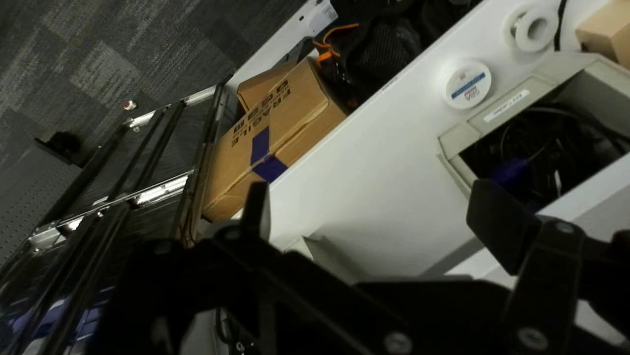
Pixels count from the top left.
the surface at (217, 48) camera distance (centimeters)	145
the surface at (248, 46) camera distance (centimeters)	146
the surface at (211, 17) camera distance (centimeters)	139
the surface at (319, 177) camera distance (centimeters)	56
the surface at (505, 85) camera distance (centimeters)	51
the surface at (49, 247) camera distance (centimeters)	75
